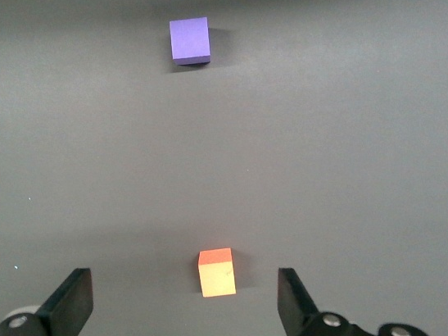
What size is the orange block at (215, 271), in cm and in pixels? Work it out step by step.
Actual span ≈ 8.0 cm
Edge pixels: (214, 250), (218, 295)
Span in pixels = √((218 - 214)² + (295 - 250)²) = 45 px
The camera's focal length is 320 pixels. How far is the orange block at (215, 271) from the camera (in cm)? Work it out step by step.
Distance from the camera = focal length · actual span / span in pixels = 320 · 8.0 / 45 = 56.9 cm
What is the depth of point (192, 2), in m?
0.557
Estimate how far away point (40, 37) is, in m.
0.581
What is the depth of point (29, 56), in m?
0.587
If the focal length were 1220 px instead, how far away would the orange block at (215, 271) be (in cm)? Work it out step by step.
Distance from the camera = focal length · actual span / span in pixels = 1220 · 8.0 / 45 = 216.9 cm
